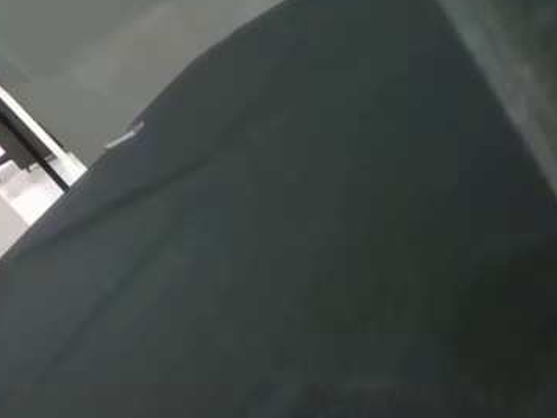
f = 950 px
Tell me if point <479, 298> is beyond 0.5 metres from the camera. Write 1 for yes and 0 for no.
0

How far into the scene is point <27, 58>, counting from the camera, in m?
It's 2.391 metres away.

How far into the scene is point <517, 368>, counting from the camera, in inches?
8.8 inches.

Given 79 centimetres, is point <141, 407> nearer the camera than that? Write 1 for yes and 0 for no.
1

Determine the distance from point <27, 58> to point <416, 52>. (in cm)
That's roughly 204.4 centimetres.

